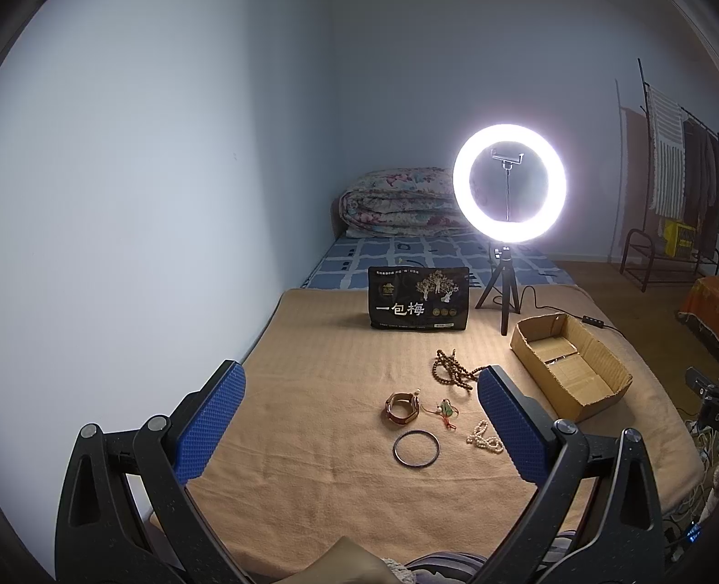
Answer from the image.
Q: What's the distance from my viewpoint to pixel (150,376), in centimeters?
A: 34.0cm
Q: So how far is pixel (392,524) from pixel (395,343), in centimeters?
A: 40.1cm
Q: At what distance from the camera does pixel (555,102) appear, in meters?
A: 1.254m
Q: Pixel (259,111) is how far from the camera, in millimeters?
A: 621mm
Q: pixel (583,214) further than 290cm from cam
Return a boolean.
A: False
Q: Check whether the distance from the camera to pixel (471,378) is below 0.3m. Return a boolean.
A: False
